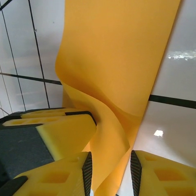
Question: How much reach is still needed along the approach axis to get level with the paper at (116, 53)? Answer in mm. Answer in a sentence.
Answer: Ignoring sideways offset, the paper at (116, 53) is ahead of the fingertips along the tool axis by 40 millimetres.

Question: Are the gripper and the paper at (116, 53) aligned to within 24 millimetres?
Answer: no

